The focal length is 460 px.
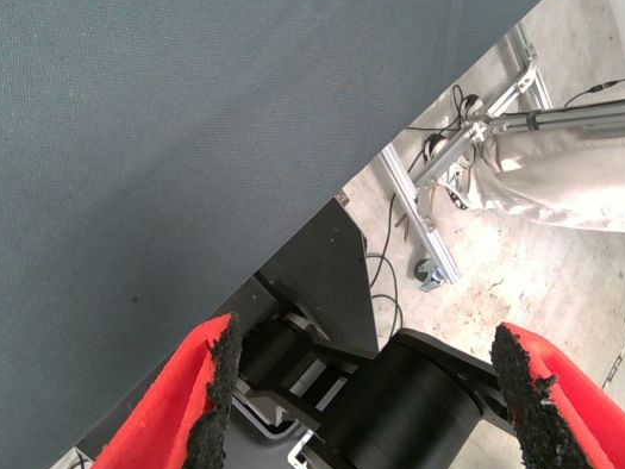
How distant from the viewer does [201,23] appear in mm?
180

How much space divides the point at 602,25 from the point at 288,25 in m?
2.38

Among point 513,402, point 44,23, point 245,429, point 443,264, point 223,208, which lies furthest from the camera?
point 443,264

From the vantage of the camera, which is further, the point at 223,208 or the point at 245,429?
the point at 245,429

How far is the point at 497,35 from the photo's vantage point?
0.877 ft

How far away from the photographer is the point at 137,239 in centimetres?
17.6

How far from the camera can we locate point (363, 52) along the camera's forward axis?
22.0cm

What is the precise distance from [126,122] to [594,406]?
0.16 metres

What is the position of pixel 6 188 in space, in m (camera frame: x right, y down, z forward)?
(-0.101, -0.015, 0.153)

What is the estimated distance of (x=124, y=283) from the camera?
0.17 meters

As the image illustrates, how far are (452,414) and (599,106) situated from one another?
104.8 centimetres

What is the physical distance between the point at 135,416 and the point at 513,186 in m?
1.44

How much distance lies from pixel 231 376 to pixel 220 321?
0.037 ft

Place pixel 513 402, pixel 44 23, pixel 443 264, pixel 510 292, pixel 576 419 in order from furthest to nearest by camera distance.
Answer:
pixel 510 292
pixel 443 264
pixel 44 23
pixel 513 402
pixel 576 419

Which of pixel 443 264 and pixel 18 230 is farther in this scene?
pixel 443 264

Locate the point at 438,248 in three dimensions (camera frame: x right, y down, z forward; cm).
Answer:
(38.8, 4.2, 141.9)

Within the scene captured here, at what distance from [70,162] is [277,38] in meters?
0.10

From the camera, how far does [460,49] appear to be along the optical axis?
25.3 cm

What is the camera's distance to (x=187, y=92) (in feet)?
0.59

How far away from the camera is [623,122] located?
110.7 cm

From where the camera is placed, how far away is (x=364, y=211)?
4.487 feet

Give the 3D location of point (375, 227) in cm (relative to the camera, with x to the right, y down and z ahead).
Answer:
(19.0, -2.0, 139.7)

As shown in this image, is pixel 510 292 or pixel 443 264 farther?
pixel 510 292
